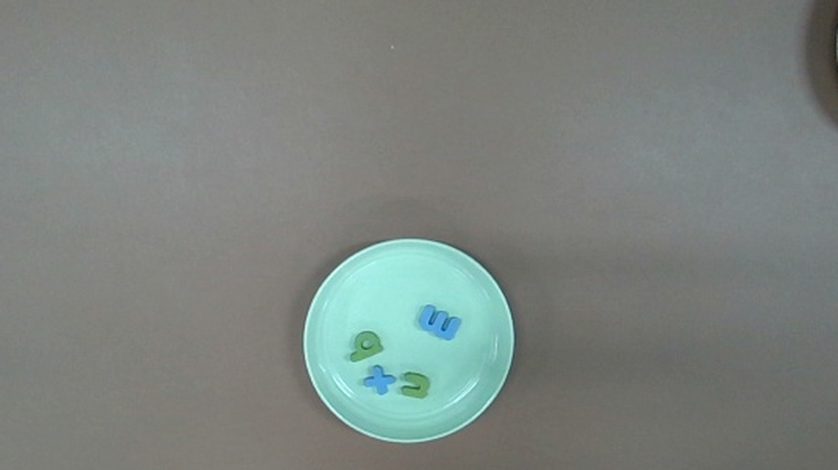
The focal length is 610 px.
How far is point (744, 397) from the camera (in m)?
0.623
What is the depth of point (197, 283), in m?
0.589
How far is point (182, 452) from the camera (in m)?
0.625
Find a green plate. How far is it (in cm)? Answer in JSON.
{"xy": [391, 275], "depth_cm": 58.6}
